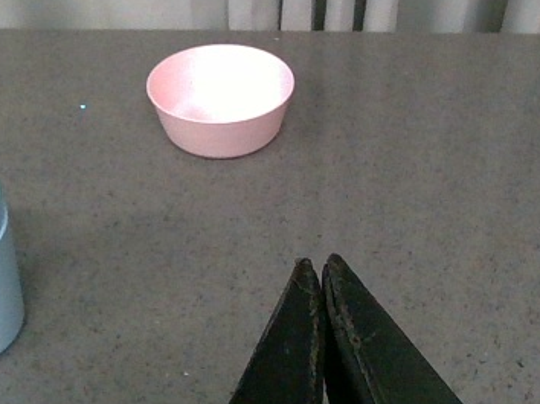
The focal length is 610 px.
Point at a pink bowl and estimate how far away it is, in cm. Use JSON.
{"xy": [218, 98], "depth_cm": 54.9}
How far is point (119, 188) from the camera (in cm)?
45.8
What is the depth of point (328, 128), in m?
0.523
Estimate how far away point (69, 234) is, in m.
0.419
